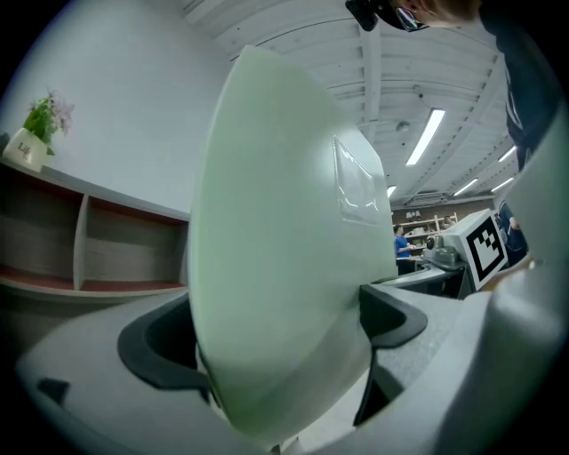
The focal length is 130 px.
depth from camera for the surface at (170,141)
Report lengths in mm. Digits only. -> 427
What's the depth to the surface at (368,130) in mm? Digits only. -> 1936
in the picture how much farther away the surface at (395,128) is than the surface at (172,211)
Report lengths in mm. Digits only. -> 1433
Depth to the surface at (169,193), please. Report lengths in mm. Digits only. -> 433
How far from the camera would you say the surface at (356,115) is in mm? Digits only. -> 1732
